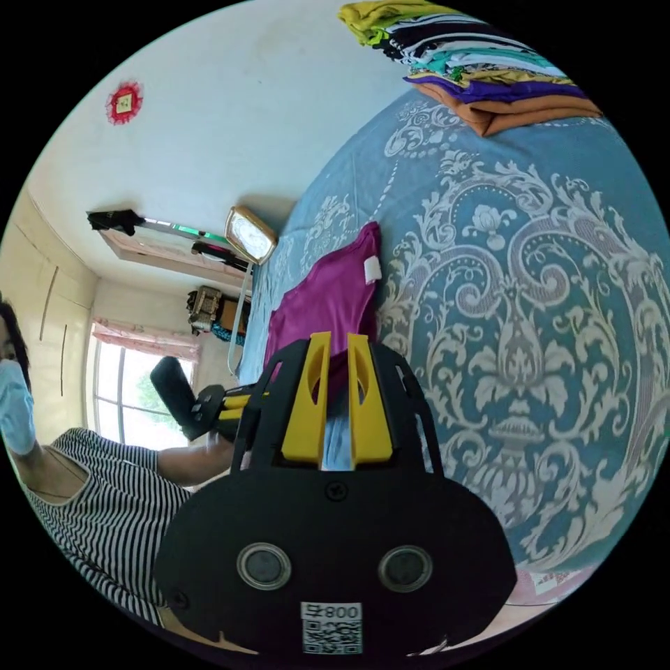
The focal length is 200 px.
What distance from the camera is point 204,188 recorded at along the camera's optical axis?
43.59 inches

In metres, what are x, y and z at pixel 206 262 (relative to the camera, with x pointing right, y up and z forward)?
(-2.253, 1.392, 2.764)

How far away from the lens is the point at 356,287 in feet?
1.538

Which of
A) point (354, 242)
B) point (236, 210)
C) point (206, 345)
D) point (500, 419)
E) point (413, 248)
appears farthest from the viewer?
point (206, 345)

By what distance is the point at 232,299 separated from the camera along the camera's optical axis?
353.5 cm

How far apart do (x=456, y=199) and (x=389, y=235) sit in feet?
0.628

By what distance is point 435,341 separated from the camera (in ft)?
0.987

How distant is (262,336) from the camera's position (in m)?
1.366

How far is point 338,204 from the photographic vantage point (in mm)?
733

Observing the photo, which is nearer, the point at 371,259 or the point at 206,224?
the point at 371,259

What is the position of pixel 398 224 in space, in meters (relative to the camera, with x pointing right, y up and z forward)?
(0.147, 0.292, 0.419)

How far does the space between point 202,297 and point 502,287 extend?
4.096 m

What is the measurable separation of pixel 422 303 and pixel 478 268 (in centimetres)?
11.9

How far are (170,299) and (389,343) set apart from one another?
15.311ft

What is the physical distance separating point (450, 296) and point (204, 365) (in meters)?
4.513

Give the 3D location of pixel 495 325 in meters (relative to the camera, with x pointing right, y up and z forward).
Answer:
(0.220, 0.025, 0.223)

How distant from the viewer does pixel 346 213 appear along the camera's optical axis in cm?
66.1

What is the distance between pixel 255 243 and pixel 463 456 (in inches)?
84.37

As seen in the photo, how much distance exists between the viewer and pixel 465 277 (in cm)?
26.9

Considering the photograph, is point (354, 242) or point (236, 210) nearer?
point (354, 242)

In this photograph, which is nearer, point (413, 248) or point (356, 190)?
point (413, 248)

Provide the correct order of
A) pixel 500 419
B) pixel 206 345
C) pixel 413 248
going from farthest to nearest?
pixel 206 345, pixel 413 248, pixel 500 419

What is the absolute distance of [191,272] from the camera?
9.128ft
